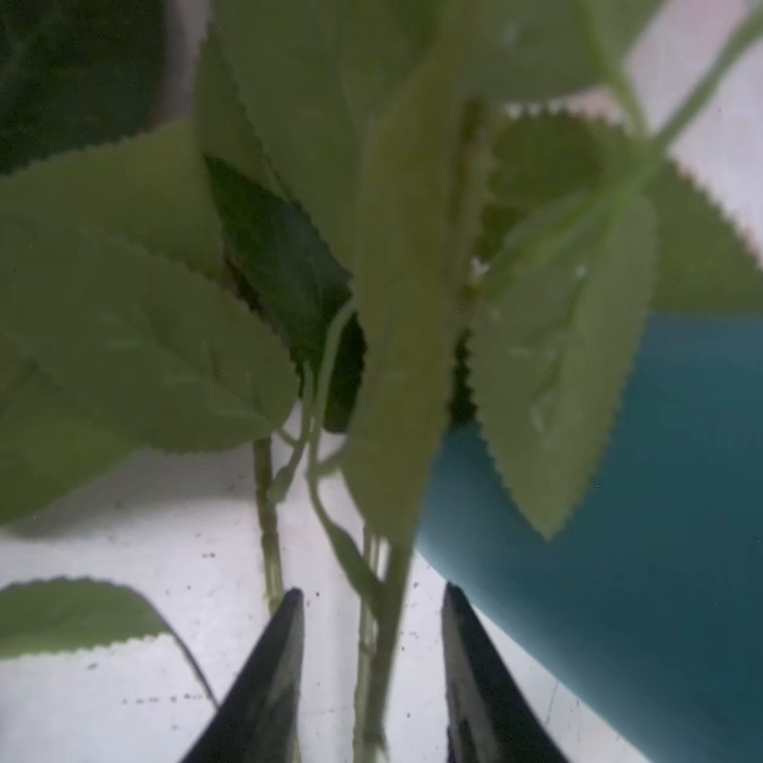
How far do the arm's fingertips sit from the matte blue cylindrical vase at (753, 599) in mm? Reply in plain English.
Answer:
Distance from the fingertips to the matte blue cylindrical vase at (753, 599): 68 millimeters.
